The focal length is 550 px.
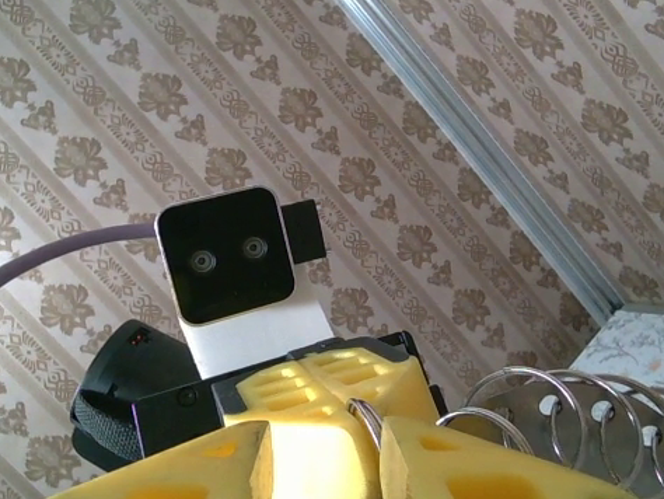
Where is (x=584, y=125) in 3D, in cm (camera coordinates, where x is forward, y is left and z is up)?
(69.5, -32.1, 15.8)

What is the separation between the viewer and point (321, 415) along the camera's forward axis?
0.117 m

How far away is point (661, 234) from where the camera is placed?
2.405ft

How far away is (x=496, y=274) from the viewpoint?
88.5 centimetres

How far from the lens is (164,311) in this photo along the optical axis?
74.4 cm

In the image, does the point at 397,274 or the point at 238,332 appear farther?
the point at 397,274

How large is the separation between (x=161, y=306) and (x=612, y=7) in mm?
640

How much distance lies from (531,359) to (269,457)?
88.5 centimetres

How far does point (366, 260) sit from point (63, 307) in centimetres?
42.4

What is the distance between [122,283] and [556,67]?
2.033 feet

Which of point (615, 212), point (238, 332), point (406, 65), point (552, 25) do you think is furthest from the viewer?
point (406, 65)

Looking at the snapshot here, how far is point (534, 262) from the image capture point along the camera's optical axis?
90.4 centimetres

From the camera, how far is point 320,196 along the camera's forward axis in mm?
810

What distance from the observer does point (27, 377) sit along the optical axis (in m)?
0.694

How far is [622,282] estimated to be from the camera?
87.5 cm

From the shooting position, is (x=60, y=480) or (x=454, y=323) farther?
(x=454, y=323)

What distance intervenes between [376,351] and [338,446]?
0.191 feet

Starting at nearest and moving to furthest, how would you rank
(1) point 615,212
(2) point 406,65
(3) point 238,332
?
(3) point 238,332 → (1) point 615,212 → (2) point 406,65

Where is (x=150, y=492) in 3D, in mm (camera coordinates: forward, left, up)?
(70, 23, -31)

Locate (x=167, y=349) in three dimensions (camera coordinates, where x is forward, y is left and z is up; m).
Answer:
(0.264, 0.080, -0.048)

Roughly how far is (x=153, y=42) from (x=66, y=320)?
396 mm

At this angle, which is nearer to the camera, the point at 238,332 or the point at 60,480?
the point at 238,332

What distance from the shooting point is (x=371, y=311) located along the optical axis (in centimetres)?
82.6
